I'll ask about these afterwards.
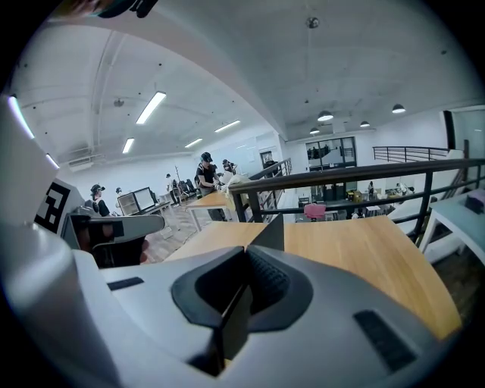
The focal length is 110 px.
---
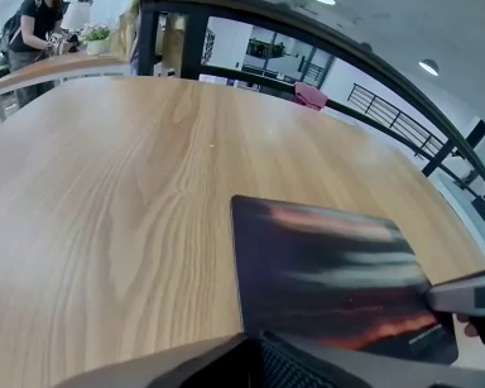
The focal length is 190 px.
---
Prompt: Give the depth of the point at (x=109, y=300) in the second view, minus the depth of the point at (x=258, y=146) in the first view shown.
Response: -5.18 meters

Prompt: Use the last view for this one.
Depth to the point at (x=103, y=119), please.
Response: about 0.24 meters

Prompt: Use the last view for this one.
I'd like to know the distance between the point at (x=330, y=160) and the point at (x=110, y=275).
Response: about 0.33 meters

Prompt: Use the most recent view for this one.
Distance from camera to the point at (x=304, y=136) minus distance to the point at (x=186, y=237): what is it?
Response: about 0.23 meters

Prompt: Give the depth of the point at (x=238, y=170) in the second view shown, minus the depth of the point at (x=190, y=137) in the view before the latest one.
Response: -5.26 meters

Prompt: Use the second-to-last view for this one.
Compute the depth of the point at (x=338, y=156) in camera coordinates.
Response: about 4.67 meters

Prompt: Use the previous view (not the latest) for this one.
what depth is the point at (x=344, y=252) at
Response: about 0.33 meters

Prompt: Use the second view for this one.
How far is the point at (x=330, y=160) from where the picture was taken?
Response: about 0.31 meters

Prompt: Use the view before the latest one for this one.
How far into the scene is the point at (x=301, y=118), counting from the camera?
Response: about 4.58 meters

